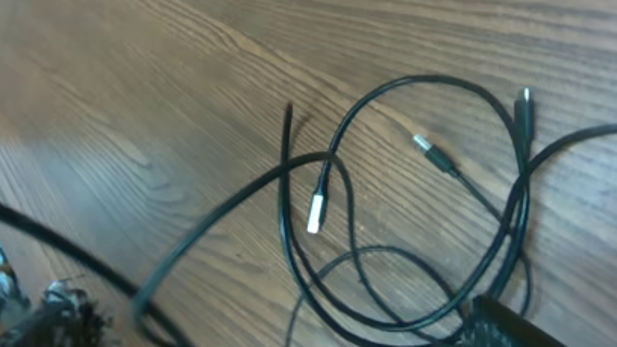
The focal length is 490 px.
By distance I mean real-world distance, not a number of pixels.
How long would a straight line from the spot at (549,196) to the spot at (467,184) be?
48 mm
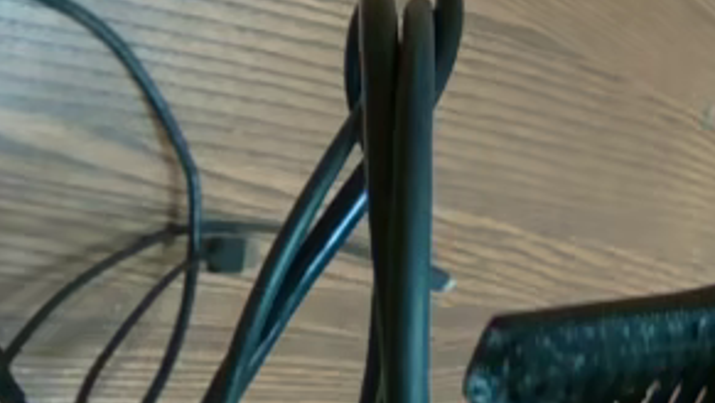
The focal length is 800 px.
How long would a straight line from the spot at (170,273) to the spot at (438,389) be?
192 mm
